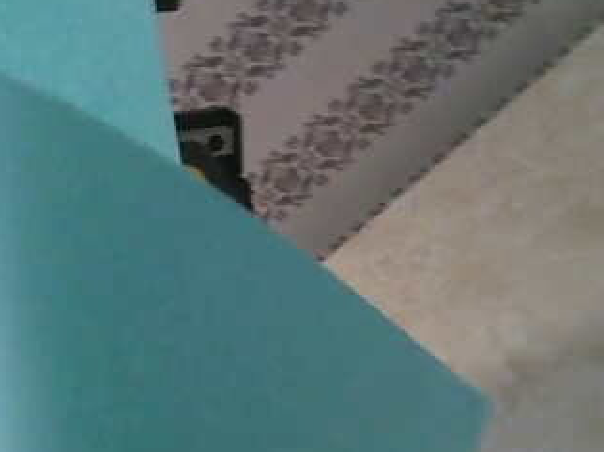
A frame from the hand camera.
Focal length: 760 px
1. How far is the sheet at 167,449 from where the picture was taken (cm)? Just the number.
7.3
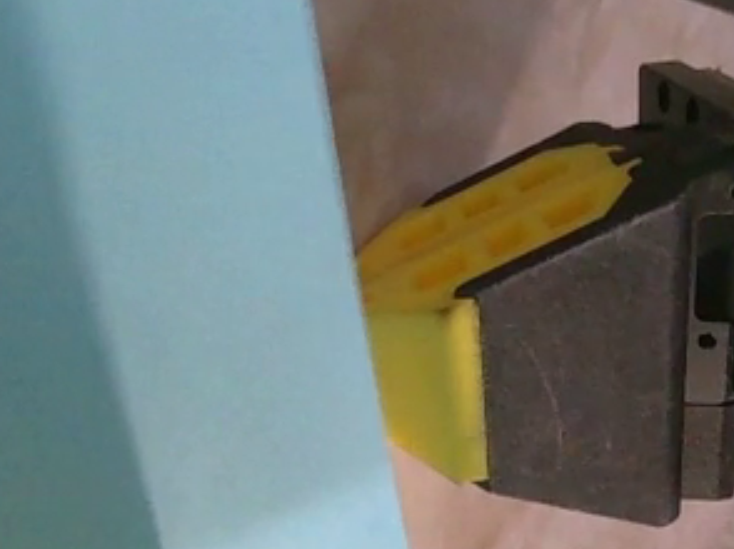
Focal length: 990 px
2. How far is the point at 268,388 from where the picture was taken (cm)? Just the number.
9.3
